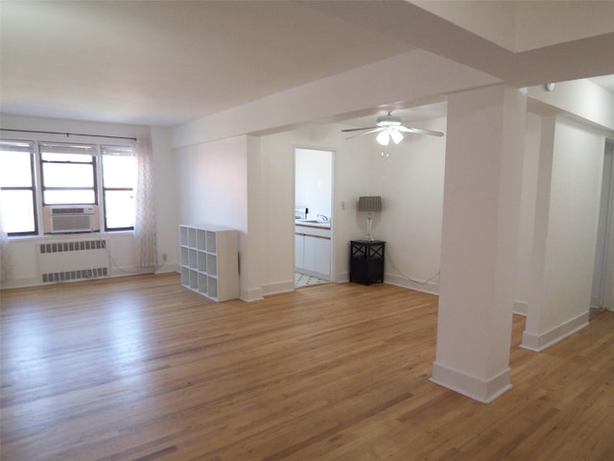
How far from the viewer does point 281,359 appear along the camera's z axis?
3.50m

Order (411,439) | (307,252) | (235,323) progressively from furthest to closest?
(307,252) → (235,323) → (411,439)

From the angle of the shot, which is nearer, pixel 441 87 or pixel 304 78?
pixel 441 87

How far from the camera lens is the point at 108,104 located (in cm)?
496

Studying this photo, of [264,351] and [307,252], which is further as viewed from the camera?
[307,252]

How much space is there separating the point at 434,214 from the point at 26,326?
550 cm

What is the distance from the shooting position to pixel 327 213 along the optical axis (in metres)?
7.32

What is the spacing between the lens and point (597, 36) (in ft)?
6.04

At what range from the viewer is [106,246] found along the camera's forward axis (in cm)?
668

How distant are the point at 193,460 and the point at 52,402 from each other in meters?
1.36

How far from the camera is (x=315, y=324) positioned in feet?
14.6

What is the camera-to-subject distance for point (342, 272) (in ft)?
21.6

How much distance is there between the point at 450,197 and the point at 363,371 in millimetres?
1636

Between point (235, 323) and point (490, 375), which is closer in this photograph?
point (490, 375)

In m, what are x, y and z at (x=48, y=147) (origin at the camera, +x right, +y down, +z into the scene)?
(-4.20, -1.35, 6.16)

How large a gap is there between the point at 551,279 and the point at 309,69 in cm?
311

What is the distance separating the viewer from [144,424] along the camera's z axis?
99.6 inches

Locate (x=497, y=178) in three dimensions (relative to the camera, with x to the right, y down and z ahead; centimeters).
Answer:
(132, -36, 263)

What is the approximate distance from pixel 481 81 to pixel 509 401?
7.60 ft

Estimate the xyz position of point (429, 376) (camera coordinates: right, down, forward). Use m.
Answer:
(1.03, 1.22, 3.19)

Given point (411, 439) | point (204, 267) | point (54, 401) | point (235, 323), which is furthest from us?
point (204, 267)

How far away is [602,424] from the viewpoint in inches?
101

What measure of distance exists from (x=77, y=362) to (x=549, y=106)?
469 cm
